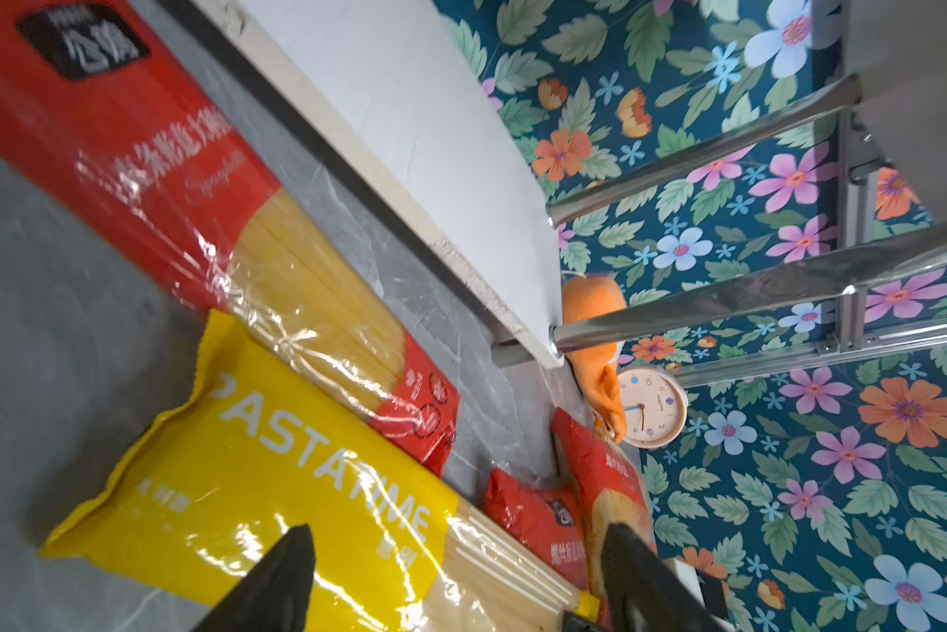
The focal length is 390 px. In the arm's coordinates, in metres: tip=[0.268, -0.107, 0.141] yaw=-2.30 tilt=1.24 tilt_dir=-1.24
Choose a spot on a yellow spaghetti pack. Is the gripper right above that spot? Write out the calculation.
Yellow spaghetti pack: pixel (432, 593)
Going straight down, the gripper lands at: (226, 555)
Offset right in the picture ≈ 0.105 m
Offset up in the picture ≈ -0.017 m
Picture right, in the arm's axes = (cos(yaw), sin(yaw)) = (cos(-2.30), sin(-2.30)) = (-0.666, -0.746)
Picture up, in the arm's axes = (-sin(yaw), cos(yaw)) = (0.746, -0.666)
Move = offset right · picture right + offset up · picture up = 0.105 · (-0.666, -0.746) + (-0.017) · (0.746, -0.666) = (-0.083, -0.067) m
Target = tip + move = (0.268, -0.107) + (-0.083, -0.067) = (0.185, -0.174) m
Length of the move = √((-0.083)² + (-0.067)²) = 0.107 m
Lined up (within 0.02 m)? 0.107 ≥ 0.02, so no
